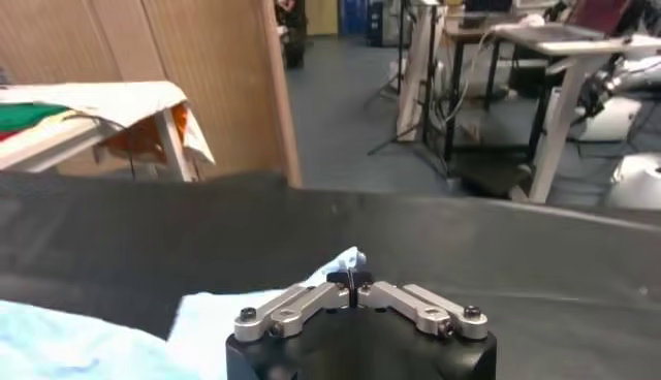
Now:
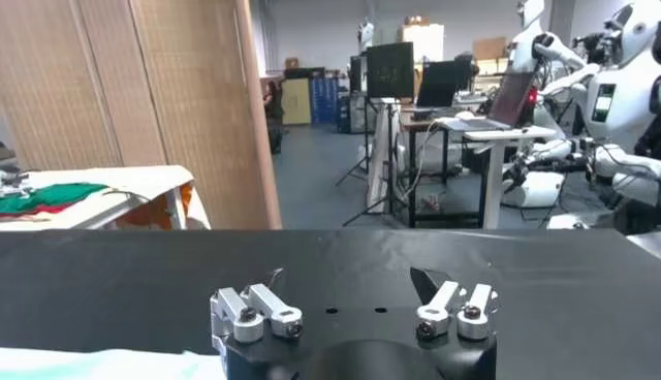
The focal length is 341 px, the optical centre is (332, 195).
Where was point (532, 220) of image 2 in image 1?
[591, 158]
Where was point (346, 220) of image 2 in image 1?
[372, 148]
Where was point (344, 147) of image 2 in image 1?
[374, 62]
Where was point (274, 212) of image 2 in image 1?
[288, 136]
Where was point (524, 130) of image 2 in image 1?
[626, 40]
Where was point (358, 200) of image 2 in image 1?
[387, 126]
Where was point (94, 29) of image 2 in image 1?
out of view
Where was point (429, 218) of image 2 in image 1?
[468, 150]
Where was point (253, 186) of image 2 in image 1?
[267, 107]
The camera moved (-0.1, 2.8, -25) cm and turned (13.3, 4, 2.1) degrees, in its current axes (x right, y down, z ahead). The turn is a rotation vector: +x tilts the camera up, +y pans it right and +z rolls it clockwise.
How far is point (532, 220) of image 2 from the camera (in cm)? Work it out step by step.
Match in image 1: (591, 158)
Lens distortion: small
With the camera's turn undone = (591, 158) rotated by (-13.3, -4, -2.1) degrees = (555, 229)
Parallax in x = 555 - 532 = 23 px
Pixels from centre = 555 - 332 = 223 px
Depth = (focal length * move right - pixels from centre * move ahead) / parallax = (341 * (-0.1) - 223 * (-25)) / 23 = (-34.1 - (-5575)) / 23 = 5540.9 / 23 = 240.9 cm
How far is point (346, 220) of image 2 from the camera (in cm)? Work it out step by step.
Match in image 1: (372, 148)
Lens distortion: small
With the camera's turn undone = (372, 148) rotated by (-13.3, -4, -2.1) degrees = (347, 227)
Parallax in y = 227 - 220 = 7 px, too small to triangulate
Depth by eye ~ 271.2 cm
